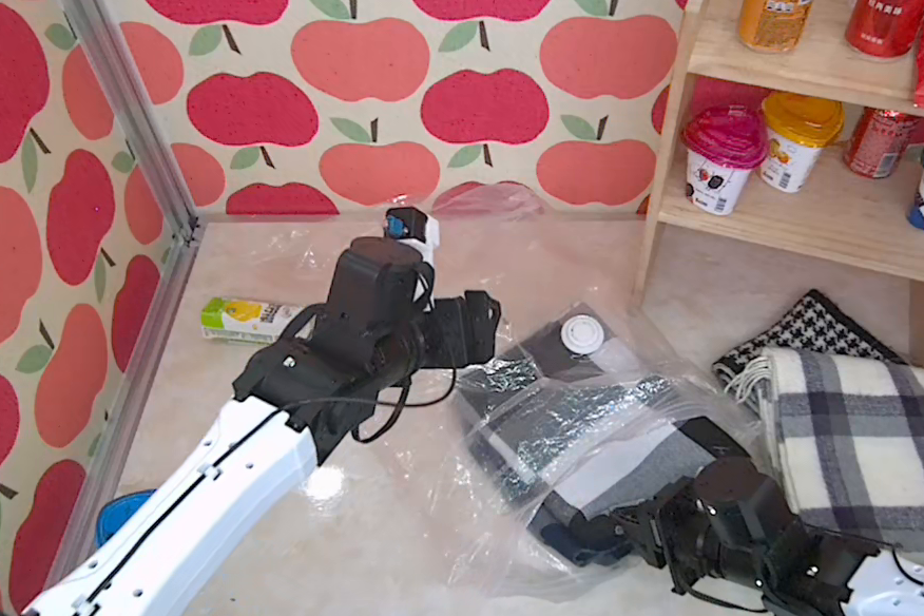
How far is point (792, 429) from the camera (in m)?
0.89
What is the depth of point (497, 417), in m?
0.89
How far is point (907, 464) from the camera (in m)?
0.87
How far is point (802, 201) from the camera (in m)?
0.96
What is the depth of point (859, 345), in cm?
102.6
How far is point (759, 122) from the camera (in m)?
0.92
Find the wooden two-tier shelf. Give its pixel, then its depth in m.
(922, 166), 0.861 m
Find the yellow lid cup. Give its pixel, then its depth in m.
(797, 127), 0.895 m
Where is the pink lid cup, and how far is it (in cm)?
(722, 142), 86.8 cm
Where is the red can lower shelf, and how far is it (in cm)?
(876, 142), 93.0 cm
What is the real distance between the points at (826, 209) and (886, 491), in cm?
33.8
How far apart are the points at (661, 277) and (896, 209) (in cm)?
33.7
